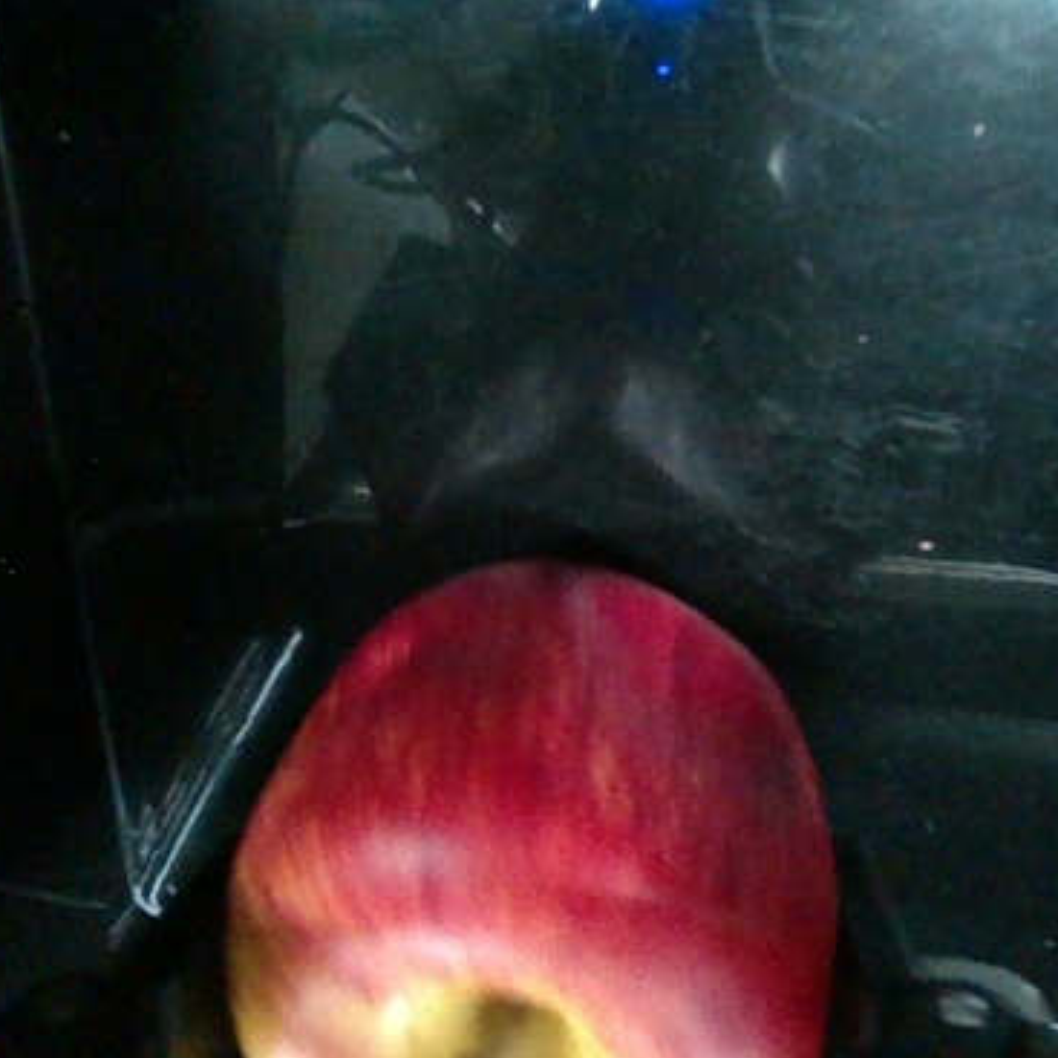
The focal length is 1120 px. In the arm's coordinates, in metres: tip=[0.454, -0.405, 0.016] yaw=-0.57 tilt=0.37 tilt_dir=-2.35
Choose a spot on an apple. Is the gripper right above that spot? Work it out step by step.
Apple: pixel (531, 886)
Spot straight below the gripper: (559, 825)
Offset right in the picture ≈ 0.006 m (measured parallel to the ground, though from here the point appears left of the landing spot)
Offset up in the picture ≈ 0.046 m (measured parallel to the ground, though from here the point appears below the landing spot)
Picture right, in the arm's axes = (cos(yaw), sin(yaw)) = (cos(-0.57), sin(-0.57)) = (0.842, -0.540)
Picture up, in the arm's axes = (-sin(yaw), cos(yaw)) = (0.540, 0.842)
Move = offset right × picture right + offset up × picture up = 0.006 × (0.842, -0.540) + 0.046 × (0.540, 0.842) = (0.030, 0.035) m
Goal = tip + move = (0.454, -0.405) + (0.030, 0.035) = (0.484, -0.370) m
Length of the move = √(0.030² + 0.035²) = 0.046 m
Lined up (within 0.02 m)? 0.046 ≥ 0.02, so no
